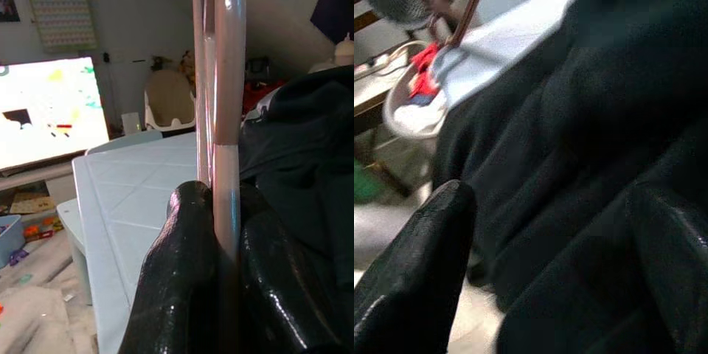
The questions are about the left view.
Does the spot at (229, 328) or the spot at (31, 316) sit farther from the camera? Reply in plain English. The spot at (31, 316) is deeper.
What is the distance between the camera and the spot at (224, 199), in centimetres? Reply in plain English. Approximately 7.0cm.
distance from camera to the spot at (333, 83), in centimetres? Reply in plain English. It's about 26.5cm away.
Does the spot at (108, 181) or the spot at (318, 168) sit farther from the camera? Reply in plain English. The more distant is the spot at (108, 181).
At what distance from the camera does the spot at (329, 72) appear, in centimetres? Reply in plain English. It's 27.3cm away.
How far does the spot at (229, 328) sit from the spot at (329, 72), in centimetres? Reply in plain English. Around 28.1cm, point to point.
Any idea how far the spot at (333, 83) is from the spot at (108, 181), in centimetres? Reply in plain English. Approximately 39.6cm.
